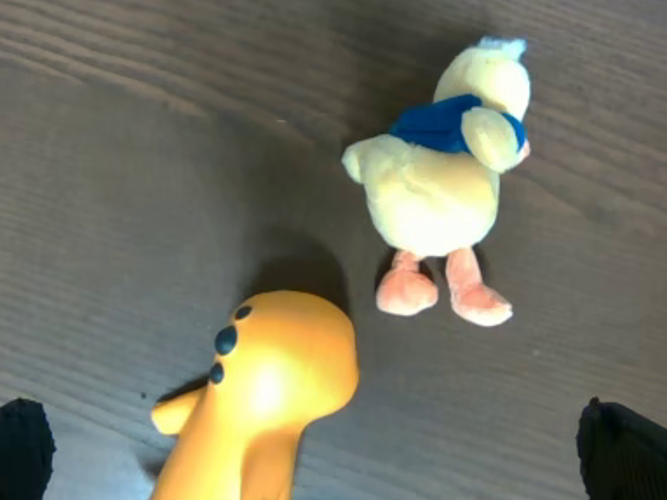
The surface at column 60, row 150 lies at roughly 306mm from the camera.
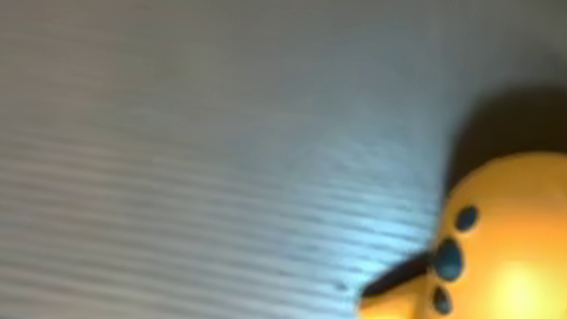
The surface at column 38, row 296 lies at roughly 290mm from the camera.
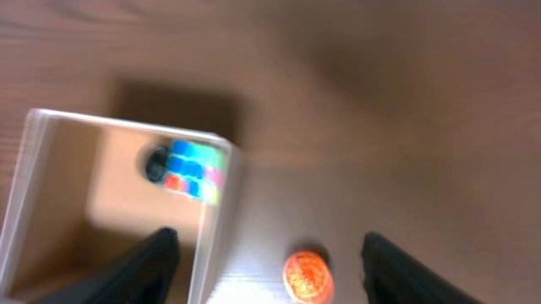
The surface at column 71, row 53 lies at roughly 379mm from the camera.
